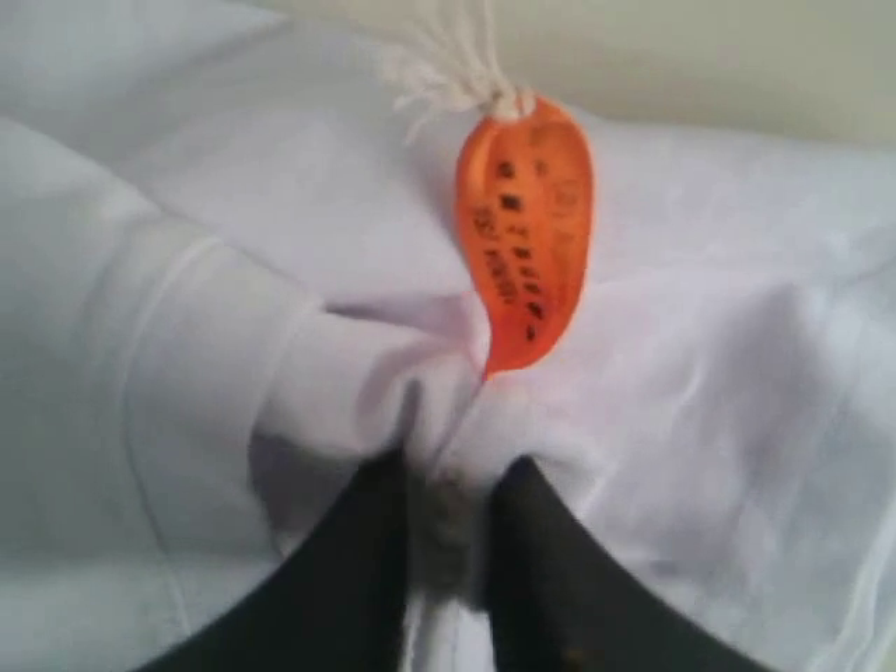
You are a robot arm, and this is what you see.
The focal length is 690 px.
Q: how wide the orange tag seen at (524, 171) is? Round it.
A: Approximately 1 inch.
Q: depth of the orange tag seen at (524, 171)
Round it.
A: Looks like 5 inches.
